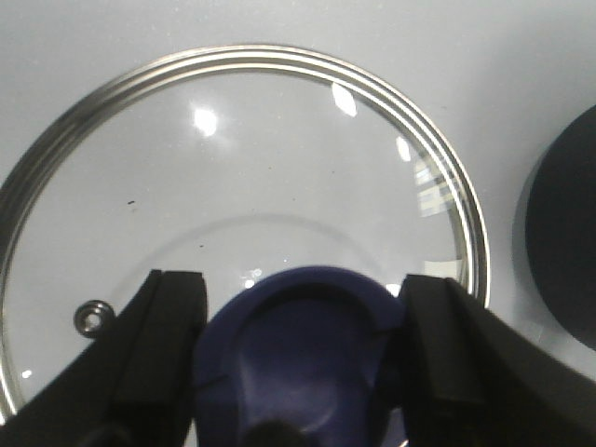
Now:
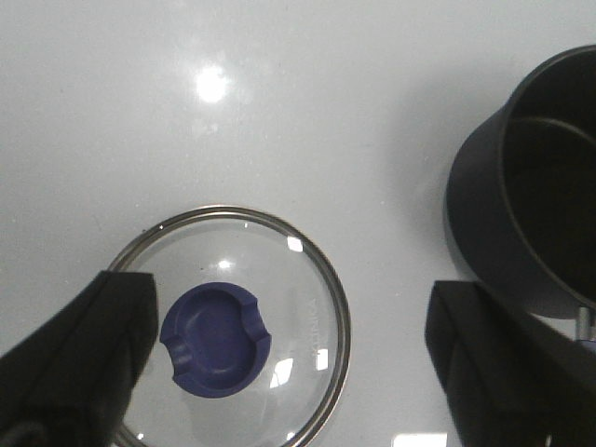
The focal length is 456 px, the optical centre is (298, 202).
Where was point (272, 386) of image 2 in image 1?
hidden
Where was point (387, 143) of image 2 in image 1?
[461, 111]
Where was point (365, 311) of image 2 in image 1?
hidden
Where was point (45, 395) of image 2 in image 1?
on the gripper
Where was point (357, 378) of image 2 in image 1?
hidden
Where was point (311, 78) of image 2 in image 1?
out of view
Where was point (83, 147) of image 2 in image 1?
[42, 52]
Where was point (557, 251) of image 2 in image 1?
out of view
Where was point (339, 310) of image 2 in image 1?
hidden
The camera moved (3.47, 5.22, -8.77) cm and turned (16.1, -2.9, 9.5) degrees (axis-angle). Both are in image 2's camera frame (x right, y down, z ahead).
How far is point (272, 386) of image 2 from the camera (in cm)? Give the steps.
In image 1: hidden, so can't triangulate
Depth ≈ 30.3 cm
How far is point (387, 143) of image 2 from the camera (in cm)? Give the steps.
In image 1: (461, 111)
Lens distortion: small
Without the rotation = (461, 111) rotated by (-16.1, 2.9, -9.5) degrees = (477, 212)
Parallax in x = 477 - 387 = 90 px
Pixels from centre = 477 - 298 = 179 px
Depth = (focal length * move right - pixels from centre * move ahead) / parallax = (456 * 3.47 - 179 * (-8.77)) / 90 = (1582.32 - (-1569.83)) / 90 = 3152.15 / 90 = 35.0 cm
